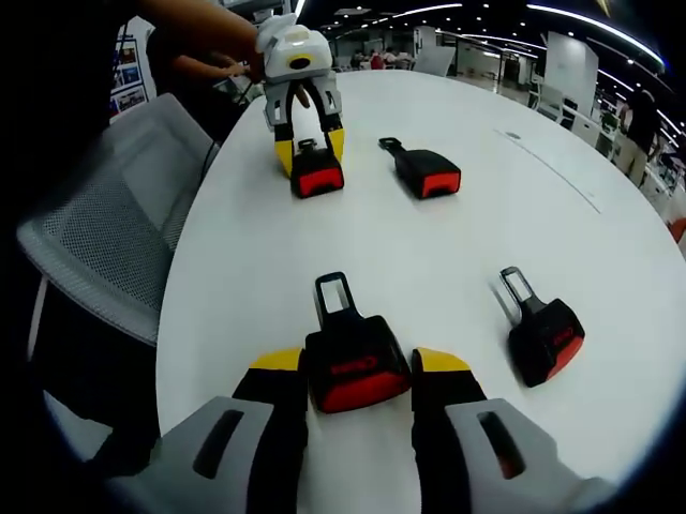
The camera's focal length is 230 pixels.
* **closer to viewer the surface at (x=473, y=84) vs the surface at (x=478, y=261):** surface at (x=478, y=261)
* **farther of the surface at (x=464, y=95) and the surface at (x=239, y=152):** surface at (x=464, y=95)
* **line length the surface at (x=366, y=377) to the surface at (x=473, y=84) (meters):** 6.549
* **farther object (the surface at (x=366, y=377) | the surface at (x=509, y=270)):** surface at (x=509, y=270)
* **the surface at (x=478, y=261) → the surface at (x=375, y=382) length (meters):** 0.129
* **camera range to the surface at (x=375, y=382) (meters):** 0.096
